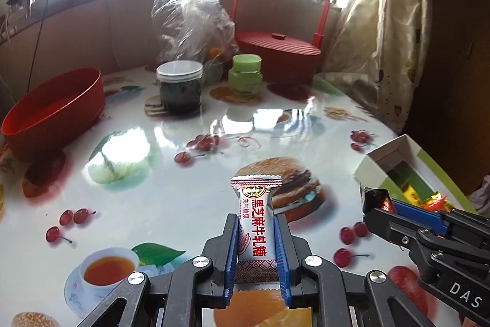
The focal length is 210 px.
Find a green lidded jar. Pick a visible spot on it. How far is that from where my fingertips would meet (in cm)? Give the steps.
Where the fingertips would meet: pixel (253, 222), depth ~ 13.1 cm
Green lidded jar: pixel (245, 76), depth ~ 33.4 cm
Forward = object depth - fingertip depth = 33.4 - 13.1 = 20.3 cm
Right of the fingertips ~ -1.4 cm
Down from the fingertips ~ -18.6 cm
Distance = sqrt(forward**2 + right**2 + down**2) = sqrt(20.3**2 + (-1.4)**2 + (-18.6)**2) = 27.6 cm
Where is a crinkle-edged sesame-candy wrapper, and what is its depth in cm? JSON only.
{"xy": [255, 229], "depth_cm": 10.9}
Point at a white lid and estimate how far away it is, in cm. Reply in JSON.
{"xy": [179, 69], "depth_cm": 27.0}
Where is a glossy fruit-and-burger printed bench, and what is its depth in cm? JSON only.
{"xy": [151, 184], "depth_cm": 19.9}
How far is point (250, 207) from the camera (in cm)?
11.8
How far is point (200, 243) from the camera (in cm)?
16.6
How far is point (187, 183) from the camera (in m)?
0.207
